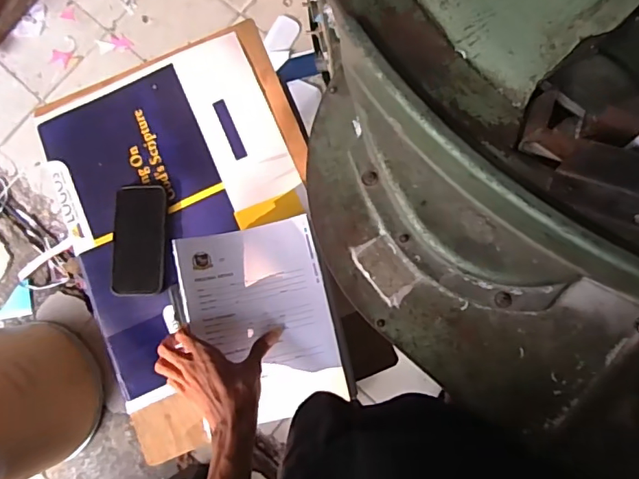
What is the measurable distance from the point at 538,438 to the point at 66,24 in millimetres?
1794

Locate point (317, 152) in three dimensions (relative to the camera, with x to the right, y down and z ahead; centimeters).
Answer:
(-0.2, -10.1, 58.3)

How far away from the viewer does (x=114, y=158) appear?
2.751 ft

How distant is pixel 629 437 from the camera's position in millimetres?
499

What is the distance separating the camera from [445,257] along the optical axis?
20.85 inches

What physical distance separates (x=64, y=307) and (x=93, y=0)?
3.301 feet

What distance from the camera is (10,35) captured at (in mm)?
1651

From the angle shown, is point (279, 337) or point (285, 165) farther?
point (285, 165)

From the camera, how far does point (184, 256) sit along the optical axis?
65.0 cm

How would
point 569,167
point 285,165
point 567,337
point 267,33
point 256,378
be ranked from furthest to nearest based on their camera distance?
point 267,33 → point 285,165 → point 256,378 → point 567,337 → point 569,167

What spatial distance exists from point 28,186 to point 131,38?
572 millimetres

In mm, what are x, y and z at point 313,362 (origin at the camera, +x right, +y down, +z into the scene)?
(-8, 156, 638)

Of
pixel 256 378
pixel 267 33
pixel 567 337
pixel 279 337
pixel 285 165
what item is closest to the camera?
pixel 567 337

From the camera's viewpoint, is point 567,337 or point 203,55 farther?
point 203,55

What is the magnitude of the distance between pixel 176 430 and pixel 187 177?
394 millimetres

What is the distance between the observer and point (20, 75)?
1.632 m

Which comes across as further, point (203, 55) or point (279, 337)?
point (203, 55)

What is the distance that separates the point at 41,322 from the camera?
1.538m

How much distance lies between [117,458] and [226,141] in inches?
44.14

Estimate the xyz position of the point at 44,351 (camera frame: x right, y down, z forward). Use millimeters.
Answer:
(-725, 295, 1326)

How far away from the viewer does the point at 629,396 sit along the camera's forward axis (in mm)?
507

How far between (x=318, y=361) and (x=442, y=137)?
1.046ft

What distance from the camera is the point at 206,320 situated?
2.114 feet
